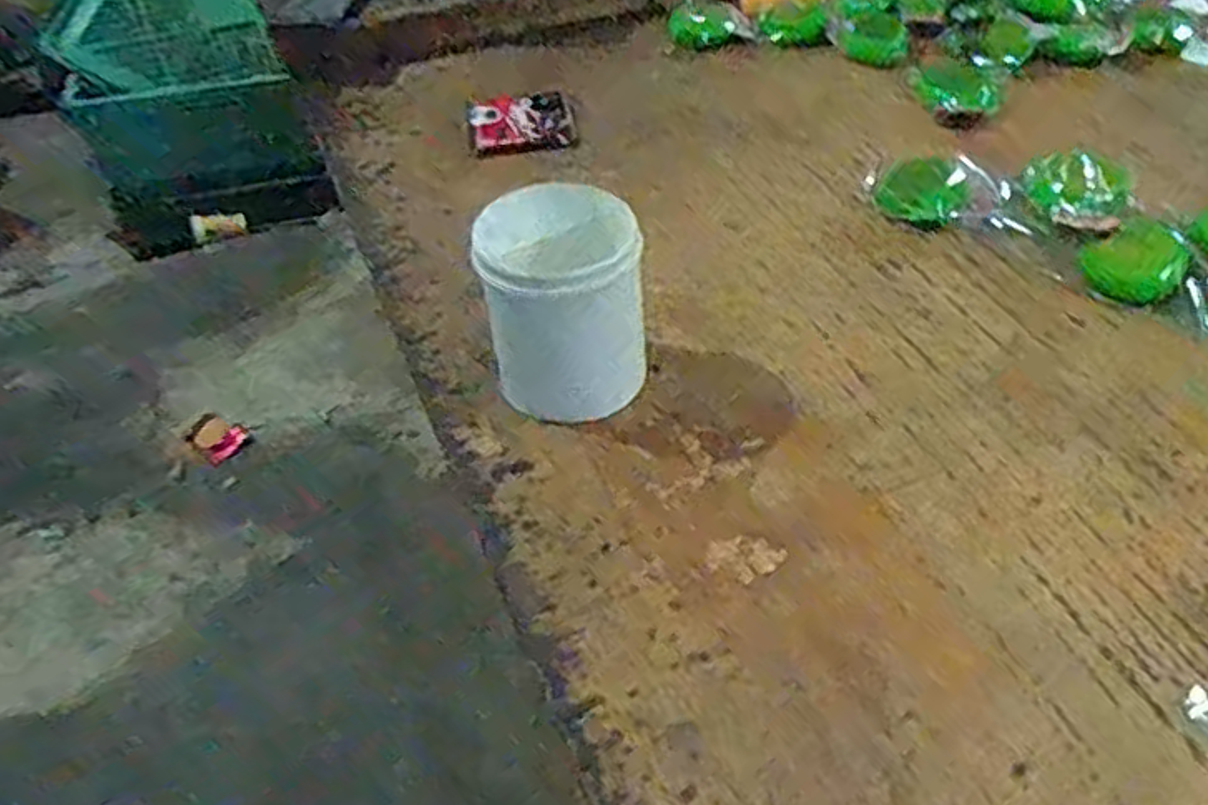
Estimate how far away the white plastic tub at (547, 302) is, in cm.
66.6
